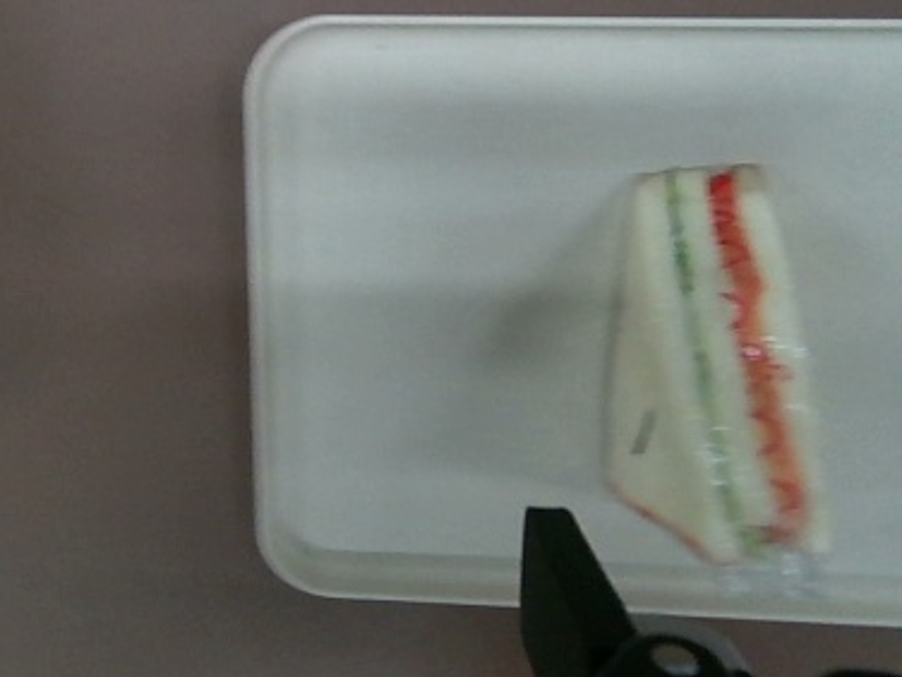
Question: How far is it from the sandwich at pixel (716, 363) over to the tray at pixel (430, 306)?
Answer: about 11.8cm

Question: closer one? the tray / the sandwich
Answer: the sandwich

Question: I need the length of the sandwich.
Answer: about 14.7cm

